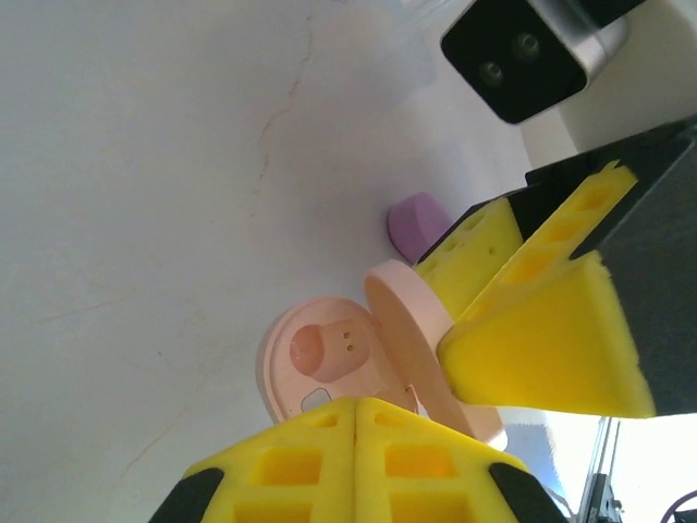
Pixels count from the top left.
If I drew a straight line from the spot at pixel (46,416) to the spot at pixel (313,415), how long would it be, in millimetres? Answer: roughly 81mm
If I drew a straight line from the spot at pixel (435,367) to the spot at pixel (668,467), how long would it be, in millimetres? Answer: roughly 780mm
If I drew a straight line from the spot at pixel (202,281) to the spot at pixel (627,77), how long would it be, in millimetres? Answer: roughly 155mm
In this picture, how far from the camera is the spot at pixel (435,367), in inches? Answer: roughly 3.9in
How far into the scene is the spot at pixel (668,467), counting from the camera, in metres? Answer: roughly 0.651m
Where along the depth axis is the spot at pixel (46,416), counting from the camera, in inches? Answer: roughly 4.4in
